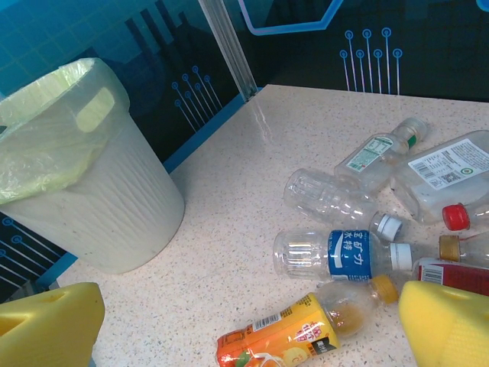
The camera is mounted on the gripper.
Q: If you were moving the blue-labelled bottle at pixel (344, 254) instead, would you move it left or right, as the camera sees it, to put it dead centre?
(A) left (B) right
A: A
Q: If a printer prints this photo starting from its bottom edge, which of the blue-labelled bottle at pixel (344, 254) or the orange-labelled bottle at pixel (294, 335) gets printed first?
(A) the blue-labelled bottle (B) the orange-labelled bottle
A: B
